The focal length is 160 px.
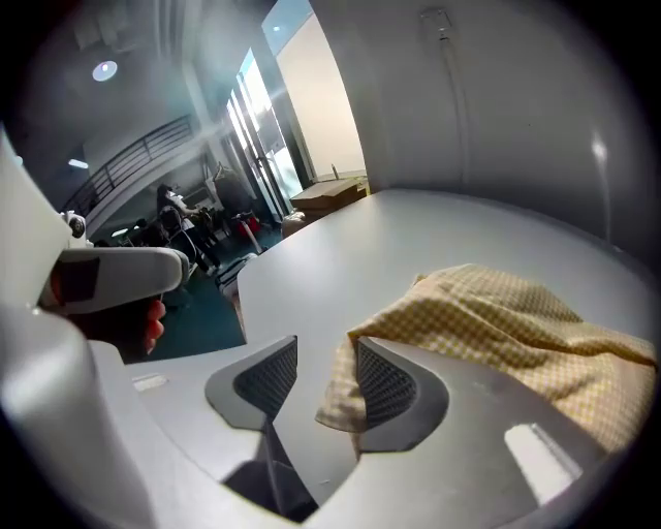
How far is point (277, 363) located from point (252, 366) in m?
0.022

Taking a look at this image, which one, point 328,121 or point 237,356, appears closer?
point 237,356

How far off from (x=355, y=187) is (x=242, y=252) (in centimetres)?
237.9

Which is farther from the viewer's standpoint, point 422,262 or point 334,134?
point 334,134

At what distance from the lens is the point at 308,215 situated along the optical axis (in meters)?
0.653

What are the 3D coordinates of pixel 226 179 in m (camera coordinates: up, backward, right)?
(1.387, -2.159, -1.756)

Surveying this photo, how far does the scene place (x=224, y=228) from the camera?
2828 mm

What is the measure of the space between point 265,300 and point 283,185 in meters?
1.851

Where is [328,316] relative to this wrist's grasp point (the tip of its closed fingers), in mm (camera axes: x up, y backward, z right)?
(-17, -84, 4)

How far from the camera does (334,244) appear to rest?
330mm

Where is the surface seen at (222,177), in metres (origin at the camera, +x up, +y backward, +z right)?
(1.401, -2.095, -1.800)

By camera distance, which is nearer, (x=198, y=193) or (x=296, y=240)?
(x=296, y=240)

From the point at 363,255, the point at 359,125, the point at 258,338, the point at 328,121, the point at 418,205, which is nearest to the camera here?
the point at 258,338

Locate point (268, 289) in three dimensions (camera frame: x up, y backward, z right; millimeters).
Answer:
(-52, -272, -115)

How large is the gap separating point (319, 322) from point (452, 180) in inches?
21.26

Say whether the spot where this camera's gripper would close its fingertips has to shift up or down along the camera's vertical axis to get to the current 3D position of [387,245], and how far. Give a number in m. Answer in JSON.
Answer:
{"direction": "up", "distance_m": 0.082}

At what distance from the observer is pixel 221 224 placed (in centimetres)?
276.4

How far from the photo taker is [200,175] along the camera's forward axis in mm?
2381

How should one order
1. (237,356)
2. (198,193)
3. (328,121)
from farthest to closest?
(198,193), (328,121), (237,356)

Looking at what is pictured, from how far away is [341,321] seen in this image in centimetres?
17.9

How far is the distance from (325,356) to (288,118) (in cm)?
161.9

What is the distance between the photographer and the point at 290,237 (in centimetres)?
43.1

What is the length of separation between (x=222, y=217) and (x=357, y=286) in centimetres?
339.0

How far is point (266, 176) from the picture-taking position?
1832 millimetres

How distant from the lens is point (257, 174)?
200.6 cm

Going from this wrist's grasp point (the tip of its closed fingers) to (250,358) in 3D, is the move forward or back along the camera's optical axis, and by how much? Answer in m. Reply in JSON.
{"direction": "back", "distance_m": 0.038}

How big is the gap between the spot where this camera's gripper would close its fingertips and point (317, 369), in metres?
0.067
